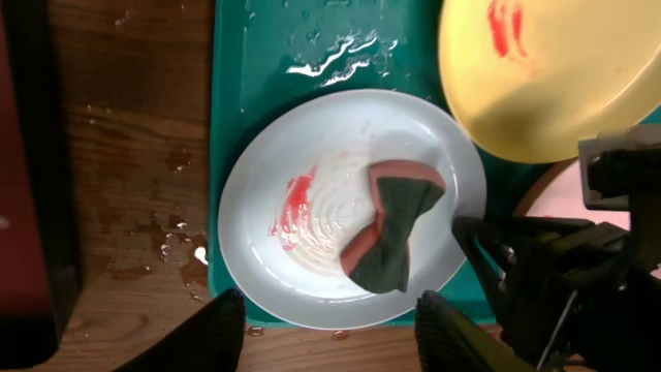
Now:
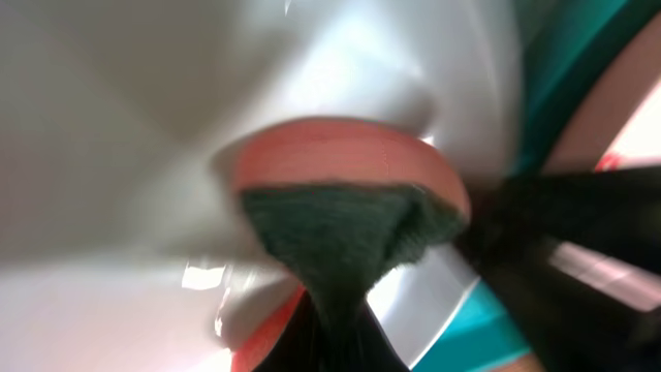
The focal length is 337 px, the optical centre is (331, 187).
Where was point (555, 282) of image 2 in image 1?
[493, 254]
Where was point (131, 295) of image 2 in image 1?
[346, 229]
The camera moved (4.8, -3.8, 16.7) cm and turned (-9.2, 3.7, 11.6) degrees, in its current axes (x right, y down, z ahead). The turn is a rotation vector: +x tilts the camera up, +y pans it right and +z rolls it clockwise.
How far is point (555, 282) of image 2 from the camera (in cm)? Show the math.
In image 1: (493, 254)
Lens distortion: small
With the camera's turn undone = (493, 254) rotated by (9.2, -3.7, -11.6) degrees = (470, 168)
Disparity in y = 168 − 282 = -114 px
Pixels from centre = 168 − 187 = -19 px
Depth = (focal length × move down − pixels from centre × move ahead) ÷ disparity = (337 × (-3.8) − (-19) × 16.7) ÷ (-114) = (-1280.6 − (-317.3)) ÷ (-114) = -963.3 ÷ (-114) = 8.4 cm
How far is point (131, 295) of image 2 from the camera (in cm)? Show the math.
In image 1: (346, 229)
Lens distortion: small
With the camera's turn undone = (346, 229) rotated by (9.2, -3.7, -11.6) degrees = (327, 173)
Disparity in x = 327 − 131 = 196 px
Pixels from centre = 327 − 331 = -4 px
Depth = (focal length × move right − pixels from centre × move ahead) ÷ disparity = (337 × 4.8 − (-4) × 16.7) ÷ 196 = (1617.6 − (-66.8)) ÷ 196 = 1684.4 ÷ 196 = 8.6 cm
